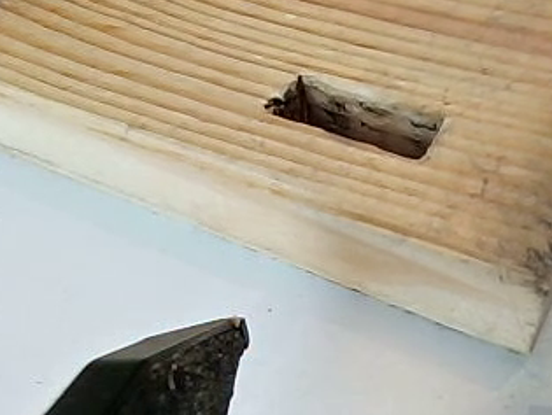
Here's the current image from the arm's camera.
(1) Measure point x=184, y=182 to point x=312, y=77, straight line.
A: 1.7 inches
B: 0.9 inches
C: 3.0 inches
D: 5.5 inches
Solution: A: 1.7 inches
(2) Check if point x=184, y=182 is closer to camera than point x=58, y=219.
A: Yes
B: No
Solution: A: Yes
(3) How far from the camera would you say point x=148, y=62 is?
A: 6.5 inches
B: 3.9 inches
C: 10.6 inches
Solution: A: 6.5 inches
